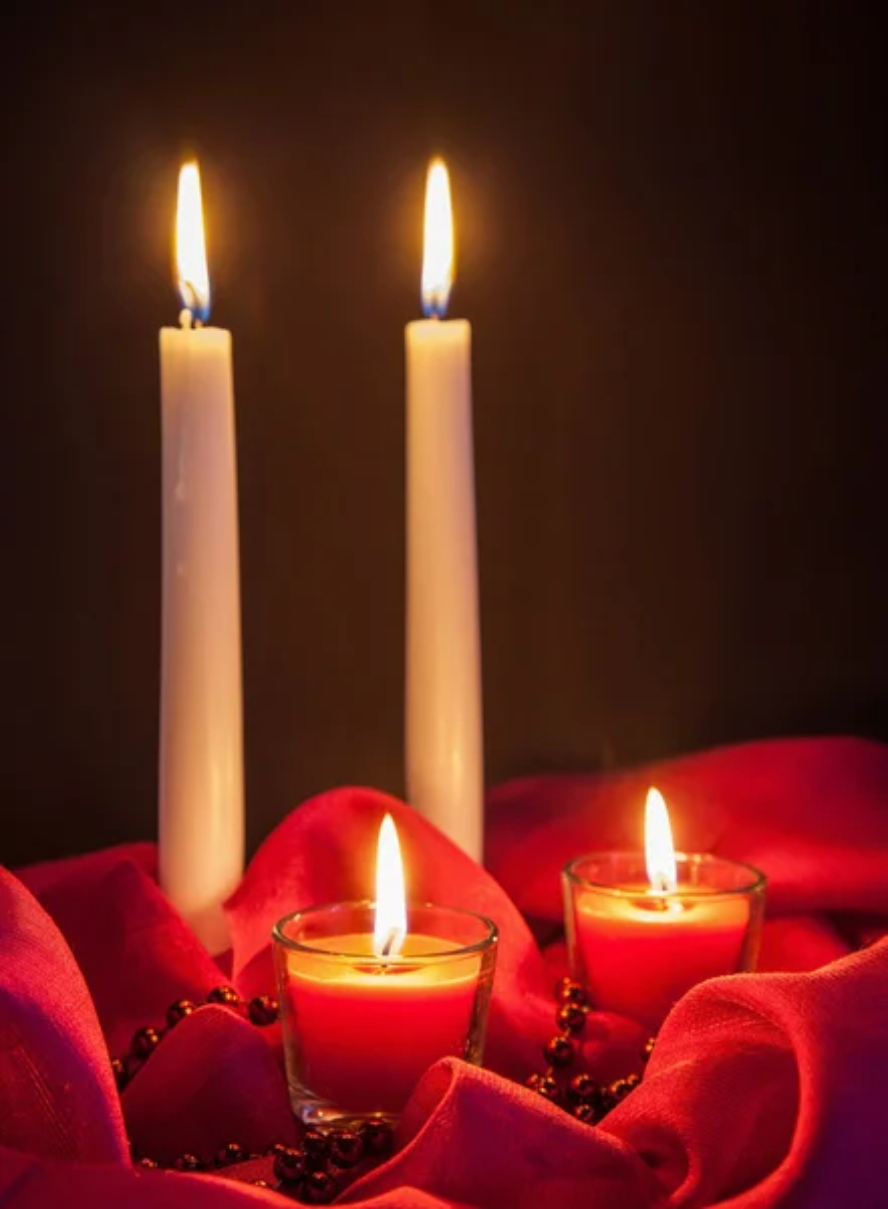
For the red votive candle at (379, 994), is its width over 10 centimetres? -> nope
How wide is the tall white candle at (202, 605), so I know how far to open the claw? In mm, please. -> 18 millimetres
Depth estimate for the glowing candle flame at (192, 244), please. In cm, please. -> 64.0 centimetres
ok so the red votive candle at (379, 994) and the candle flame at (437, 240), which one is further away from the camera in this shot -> the candle flame
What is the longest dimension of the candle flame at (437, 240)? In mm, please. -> 41 millimetres
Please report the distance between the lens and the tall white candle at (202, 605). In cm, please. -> 64.3 centimetres
